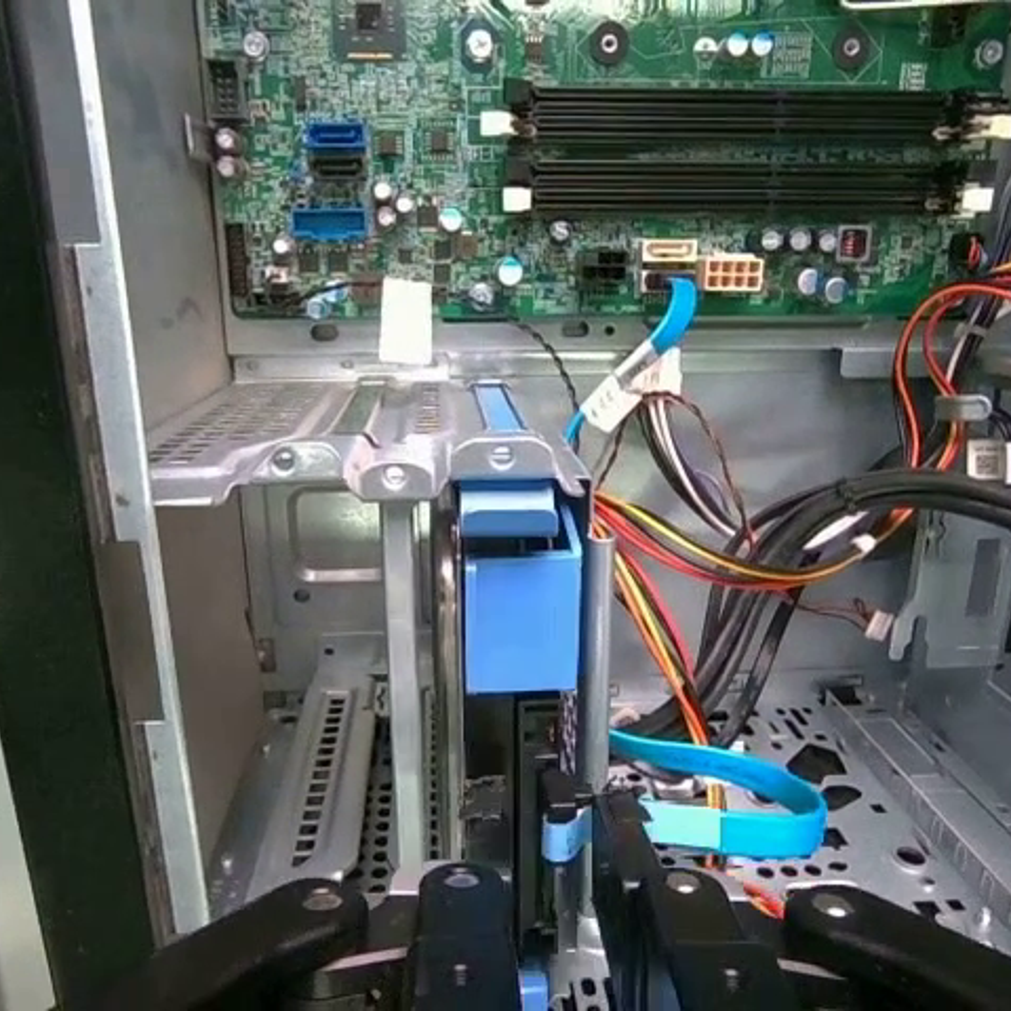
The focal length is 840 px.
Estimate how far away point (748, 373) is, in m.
0.29
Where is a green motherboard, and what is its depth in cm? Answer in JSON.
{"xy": [544, 159], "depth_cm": 25.2}
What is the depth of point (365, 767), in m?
0.26
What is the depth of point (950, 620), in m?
0.27
